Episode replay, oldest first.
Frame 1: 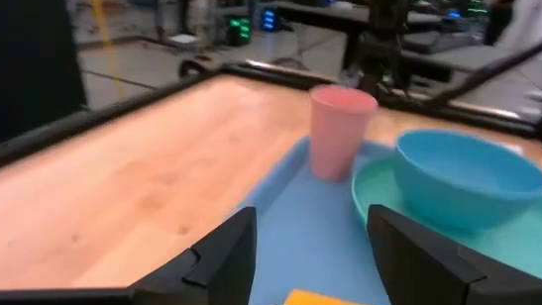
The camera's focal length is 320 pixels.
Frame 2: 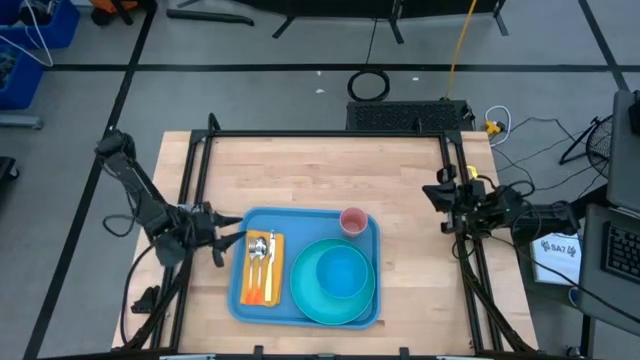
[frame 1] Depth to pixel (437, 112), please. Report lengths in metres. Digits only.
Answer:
0.710
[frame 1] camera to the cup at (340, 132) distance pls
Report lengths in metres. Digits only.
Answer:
0.393
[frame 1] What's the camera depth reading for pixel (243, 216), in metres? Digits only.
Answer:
0.097
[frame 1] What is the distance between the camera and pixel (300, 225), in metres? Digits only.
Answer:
0.364
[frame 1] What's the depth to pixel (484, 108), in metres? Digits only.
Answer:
0.723
